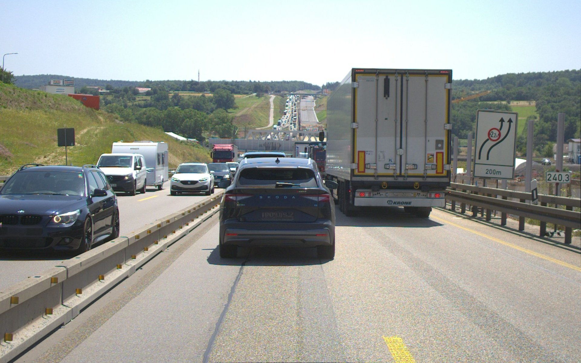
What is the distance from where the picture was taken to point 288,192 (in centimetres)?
1514

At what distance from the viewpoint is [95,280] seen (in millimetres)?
10902

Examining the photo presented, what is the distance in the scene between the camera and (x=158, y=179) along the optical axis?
52.1 m

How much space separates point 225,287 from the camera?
12.6 metres

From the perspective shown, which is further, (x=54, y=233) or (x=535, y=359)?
(x=54, y=233)

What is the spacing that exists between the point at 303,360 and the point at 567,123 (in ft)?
110

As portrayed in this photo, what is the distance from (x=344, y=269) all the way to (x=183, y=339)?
644 cm

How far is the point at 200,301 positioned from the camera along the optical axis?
11.3 metres

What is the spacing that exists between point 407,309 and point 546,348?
252 centimetres

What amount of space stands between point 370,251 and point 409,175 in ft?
27.9

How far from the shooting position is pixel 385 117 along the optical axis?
26.4 meters

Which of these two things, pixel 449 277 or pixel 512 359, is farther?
pixel 449 277

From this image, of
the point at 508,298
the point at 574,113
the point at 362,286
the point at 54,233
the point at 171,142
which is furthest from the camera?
the point at 171,142

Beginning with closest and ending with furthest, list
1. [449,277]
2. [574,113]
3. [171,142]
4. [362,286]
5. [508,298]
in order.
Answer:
[508,298]
[362,286]
[449,277]
[574,113]
[171,142]

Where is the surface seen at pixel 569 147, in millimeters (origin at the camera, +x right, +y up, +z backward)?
(10751, 1140, -39755)

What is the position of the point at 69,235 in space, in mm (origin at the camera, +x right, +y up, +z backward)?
(-3538, -931, -16762)

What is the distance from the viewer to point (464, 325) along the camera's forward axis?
9918 millimetres

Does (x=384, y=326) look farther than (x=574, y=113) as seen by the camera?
No

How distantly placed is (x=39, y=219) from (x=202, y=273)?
13.1 feet

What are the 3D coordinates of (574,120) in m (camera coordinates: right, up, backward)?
(10.96, 2.20, -39.79)

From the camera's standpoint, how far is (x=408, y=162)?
26.5 m

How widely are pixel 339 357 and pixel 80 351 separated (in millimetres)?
2077

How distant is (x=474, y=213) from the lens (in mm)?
31473
